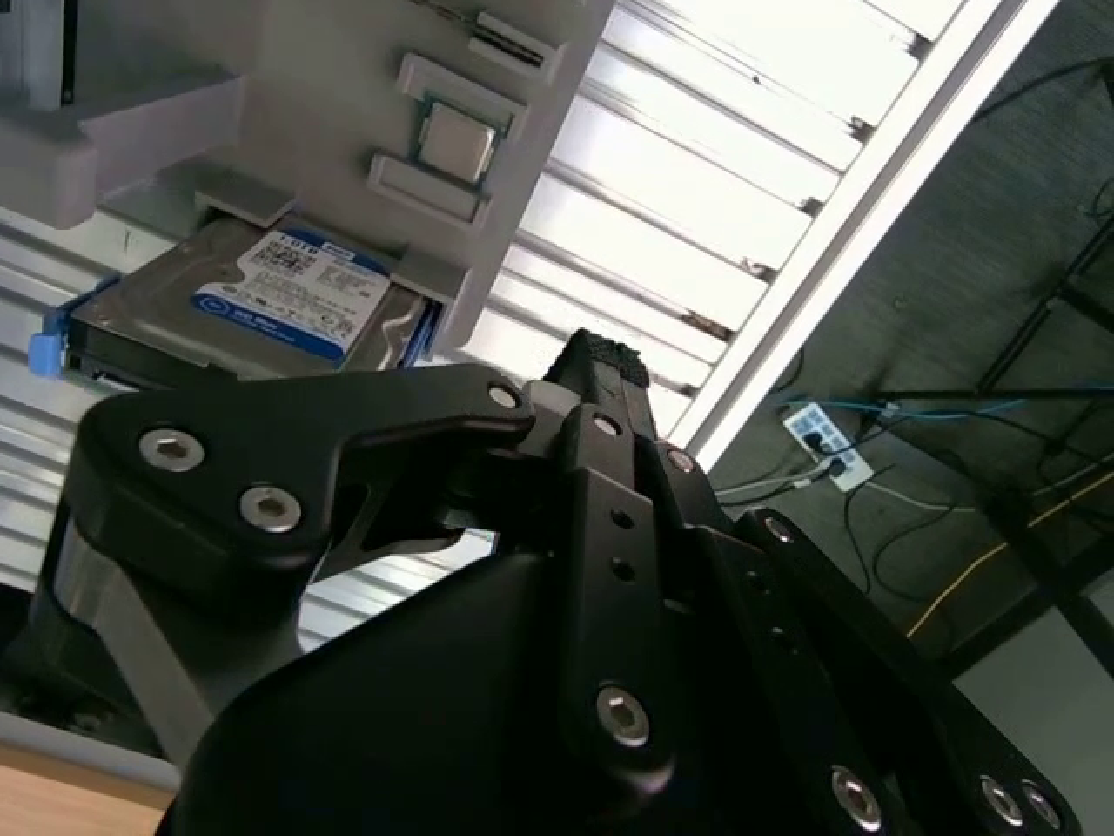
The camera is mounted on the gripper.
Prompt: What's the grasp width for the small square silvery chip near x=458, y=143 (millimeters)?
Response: 34

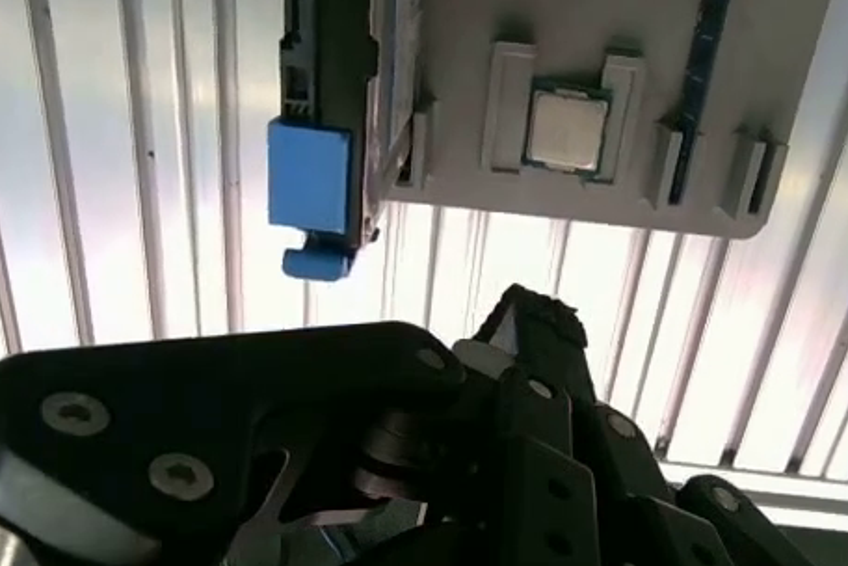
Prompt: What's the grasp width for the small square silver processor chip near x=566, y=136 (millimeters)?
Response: 32

